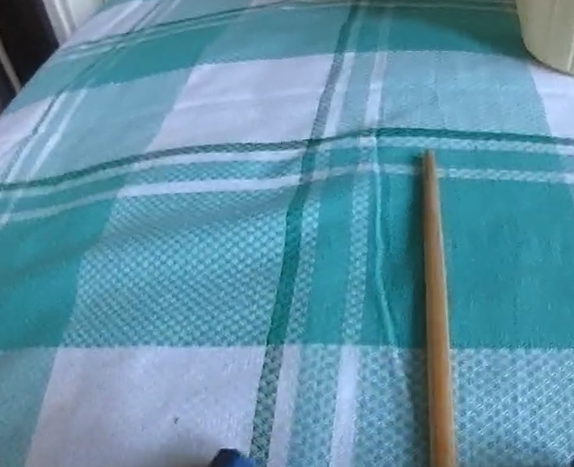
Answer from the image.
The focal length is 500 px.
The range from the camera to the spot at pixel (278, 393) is 13.0 cm.
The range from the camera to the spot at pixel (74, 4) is 63.1 cm.
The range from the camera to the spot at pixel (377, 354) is 13.1 cm.
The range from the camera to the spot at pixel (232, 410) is 12.9 cm.
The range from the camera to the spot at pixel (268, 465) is 11.6 cm.
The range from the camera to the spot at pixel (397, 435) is 11.4 cm.
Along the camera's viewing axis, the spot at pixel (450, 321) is 13.3 cm out.
